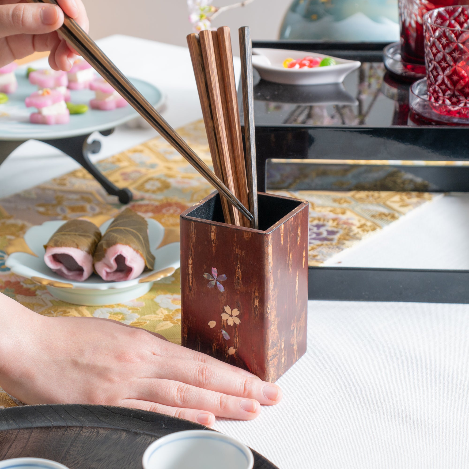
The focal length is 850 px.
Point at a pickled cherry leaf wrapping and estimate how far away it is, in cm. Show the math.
Position in the image: (127, 236)
Endpoints: (103, 234), (148, 239)
Size in the image = √((148 − 103)² + (239 − 234)²) = 45 px
Actual size ≈ 3.4 cm
Distance from the camera = focal length × actual size ÷ size in the image = 850 × 3.4 ÷ 45 = 64.2 cm
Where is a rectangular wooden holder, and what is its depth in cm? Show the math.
Position in the image: (246, 285)
Endpoints: (216, 192), (251, 372)
Size in the image = √((251 − 216)² + (372 − 192)²) = 183 px
Actual size ≈ 12.0 cm
Distance from the camera = focal length × actual size ÷ size in the image = 850 × 12.0 ÷ 183 = 55.7 cm
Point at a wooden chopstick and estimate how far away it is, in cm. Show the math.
Position in the image: (249, 119)
Endpoints: (244, 26), (256, 228)
Size in the image = √((256 − 244)² + (228 − 26)²) = 202 px
Actual size ≈ 12.8 cm
Distance from the camera = focal length × actual size ÷ size in the image = 850 × 12.8 ÷ 202 = 53.9 cm
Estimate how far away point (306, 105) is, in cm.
70.2
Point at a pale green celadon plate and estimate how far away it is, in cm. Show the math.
Position in the image: (93, 282)
Endpoints: (5, 264), (178, 267)
Size in the image = √((178 − 5)² + (267 − 264)²) = 173 px
Actual size ≈ 13.4 cm
Distance from the camera = focal length × actual size ÷ size in the image = 850 × 13.4 ÷ 173 = 65.8 cm
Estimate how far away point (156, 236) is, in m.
0.70
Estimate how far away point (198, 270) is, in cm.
55.8
